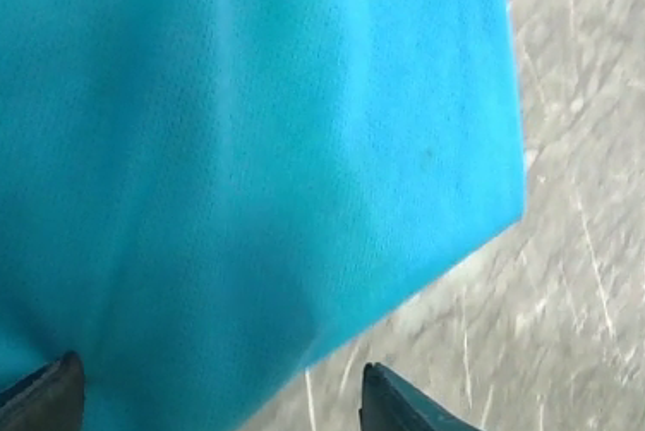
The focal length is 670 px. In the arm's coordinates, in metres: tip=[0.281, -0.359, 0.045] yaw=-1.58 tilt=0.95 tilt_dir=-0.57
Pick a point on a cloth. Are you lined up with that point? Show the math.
Cloth: pixel (129, 102)
Where the gripper would land if lowered vertically: (190, 365)
Error right in the image: about -0.017 m
Error up in the image: about 0.059 m
Image right, in the arm's axes = (cos(yaw), sin(yaw)) = (cos(-1.58), sin(-1.58)) = (-0.009, -1.000)
Image up, in the arm's axes = (-sin(yaw), cos(yaw)) = (1.000, -0.009)
Move = error right * image right + error up * image up = -0.017 * (-0.009, -1.000) + 0.059 * (1.000, -0.009) = (0.059, 0.016) m
New position = tip + move = (0.281, -0.359) + (0.059, 0.016) = (0.340, -0.343) m
Length of the move = sqrt(0.059^2 + 0.016^2) = 0.061 m
Lined up (within 0.02 m)? 0.061 >= 0.02, so no
